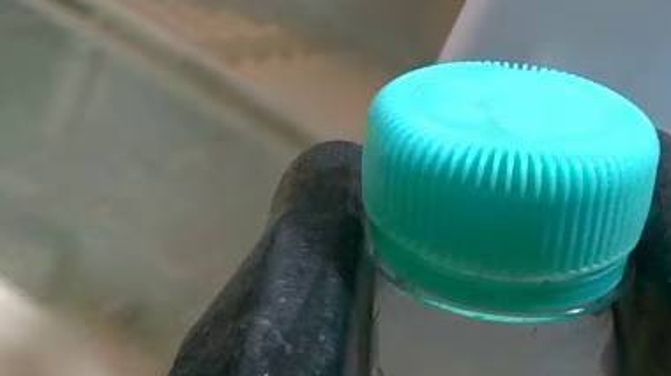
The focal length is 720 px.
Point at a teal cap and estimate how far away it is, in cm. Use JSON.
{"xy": [507, 184], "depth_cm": 6.3}
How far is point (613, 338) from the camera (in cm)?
7.6
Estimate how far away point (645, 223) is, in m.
0.074
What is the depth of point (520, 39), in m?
0.172
